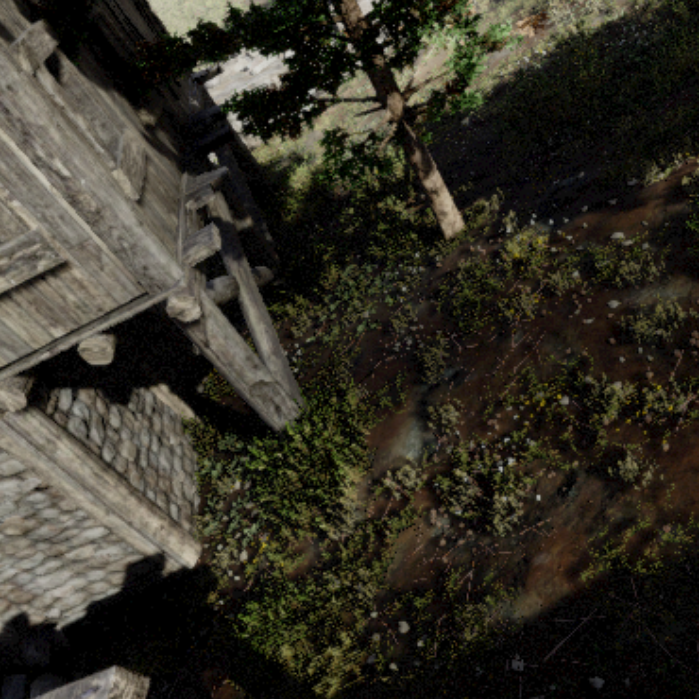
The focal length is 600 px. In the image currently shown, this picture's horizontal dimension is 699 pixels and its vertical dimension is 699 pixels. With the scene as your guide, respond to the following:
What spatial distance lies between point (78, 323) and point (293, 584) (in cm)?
337

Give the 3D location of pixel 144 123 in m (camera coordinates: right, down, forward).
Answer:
(-2.52, -2.78, 8.30)

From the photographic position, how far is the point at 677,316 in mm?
5580

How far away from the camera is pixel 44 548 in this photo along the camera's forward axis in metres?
7.47

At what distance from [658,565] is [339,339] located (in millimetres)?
6032

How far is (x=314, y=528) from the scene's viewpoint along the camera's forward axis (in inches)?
271

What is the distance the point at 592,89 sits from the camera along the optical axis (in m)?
9.68

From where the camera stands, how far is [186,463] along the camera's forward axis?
30.1 ft

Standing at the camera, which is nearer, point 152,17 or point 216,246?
point 216,246

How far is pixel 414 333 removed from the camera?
821cm

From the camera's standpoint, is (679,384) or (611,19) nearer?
(679,384)

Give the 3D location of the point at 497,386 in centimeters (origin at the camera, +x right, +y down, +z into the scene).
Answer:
(163, 42, 640)

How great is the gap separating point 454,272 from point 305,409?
2.75 m

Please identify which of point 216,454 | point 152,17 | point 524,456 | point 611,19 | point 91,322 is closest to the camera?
point 524,456

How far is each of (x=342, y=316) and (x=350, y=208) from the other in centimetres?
281

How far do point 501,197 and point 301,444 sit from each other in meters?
4.84

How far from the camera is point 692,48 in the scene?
831 cm

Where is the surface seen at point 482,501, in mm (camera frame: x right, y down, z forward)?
(1314, 1494, 5666)

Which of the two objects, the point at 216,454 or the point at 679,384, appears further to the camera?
the point at 216,454

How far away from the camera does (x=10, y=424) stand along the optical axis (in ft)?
21.3

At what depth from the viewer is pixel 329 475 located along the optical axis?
7.00m

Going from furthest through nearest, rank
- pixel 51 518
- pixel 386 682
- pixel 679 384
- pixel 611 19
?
pixel 611 19 → pixel 51 518 → pixel 679 384 → pixel 386 682

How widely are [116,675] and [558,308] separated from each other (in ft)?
19.9
